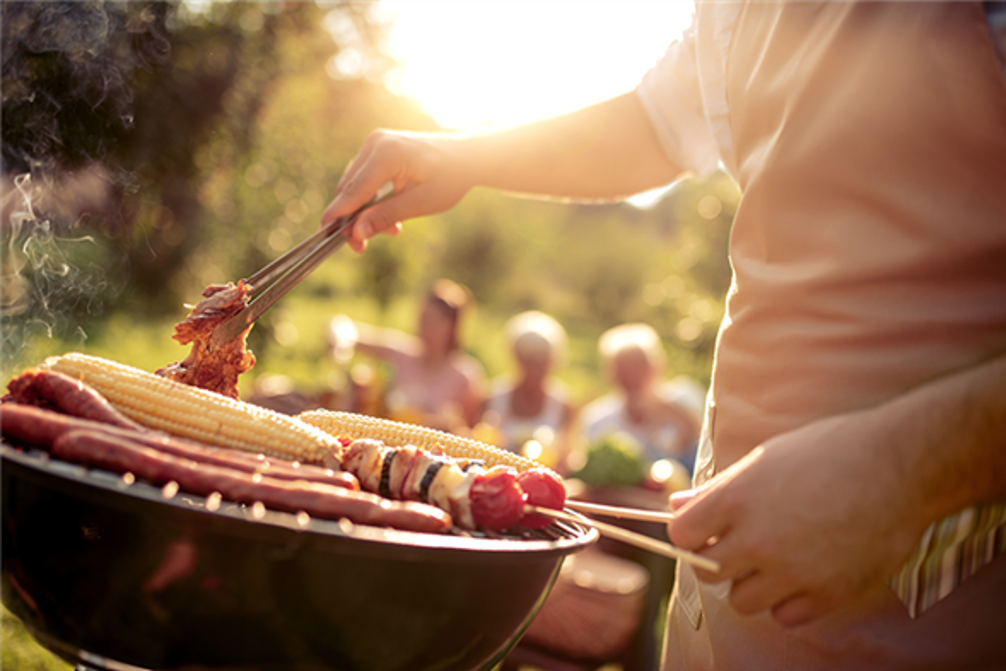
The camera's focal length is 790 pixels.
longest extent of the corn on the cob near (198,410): 20.9 cm.
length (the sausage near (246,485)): 21.3 cm.
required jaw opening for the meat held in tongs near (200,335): 6.5 cm.
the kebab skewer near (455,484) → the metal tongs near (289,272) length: 21.7 cm.
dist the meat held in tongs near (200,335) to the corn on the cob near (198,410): 8.4 cm.
